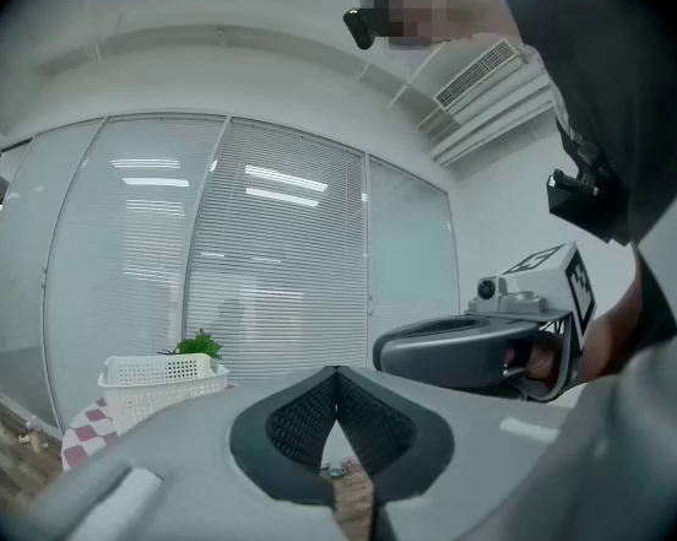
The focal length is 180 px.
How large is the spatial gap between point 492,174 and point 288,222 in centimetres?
221.9

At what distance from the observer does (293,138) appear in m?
1.188

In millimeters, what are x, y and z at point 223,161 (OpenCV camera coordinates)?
(-714, -687, 959)

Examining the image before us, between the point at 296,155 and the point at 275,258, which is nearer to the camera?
the point at 275,258

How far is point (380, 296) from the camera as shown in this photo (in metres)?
1.253

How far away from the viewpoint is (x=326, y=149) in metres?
1.288

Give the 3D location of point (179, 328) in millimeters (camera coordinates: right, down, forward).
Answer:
(-790, 280, 730)

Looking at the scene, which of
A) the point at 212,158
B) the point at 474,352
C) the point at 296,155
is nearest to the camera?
the point at 474,352

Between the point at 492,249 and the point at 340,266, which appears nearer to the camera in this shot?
the point at 340,266

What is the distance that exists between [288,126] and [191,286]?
124.1 centimetres

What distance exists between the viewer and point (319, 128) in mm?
1272

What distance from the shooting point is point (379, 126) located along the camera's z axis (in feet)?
5.147

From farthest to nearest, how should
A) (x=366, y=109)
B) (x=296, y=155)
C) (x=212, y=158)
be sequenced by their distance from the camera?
1. (x=366, y=109)
2. (x=296, y=155)
3. (x=212, y=158)

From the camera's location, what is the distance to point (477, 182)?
173.4cm

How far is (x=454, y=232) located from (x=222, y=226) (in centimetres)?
204.5

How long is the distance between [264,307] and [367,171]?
50.06 inches

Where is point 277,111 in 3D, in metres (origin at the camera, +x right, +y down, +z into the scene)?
(-0.469, -1.240, 1.148)

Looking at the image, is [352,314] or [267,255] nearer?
[267,255]

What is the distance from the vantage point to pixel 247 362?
2.782 ft

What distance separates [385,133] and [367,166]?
595 mm

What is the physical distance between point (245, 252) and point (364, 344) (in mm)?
913

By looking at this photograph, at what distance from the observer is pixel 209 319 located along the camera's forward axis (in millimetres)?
812

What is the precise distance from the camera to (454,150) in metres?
1.593
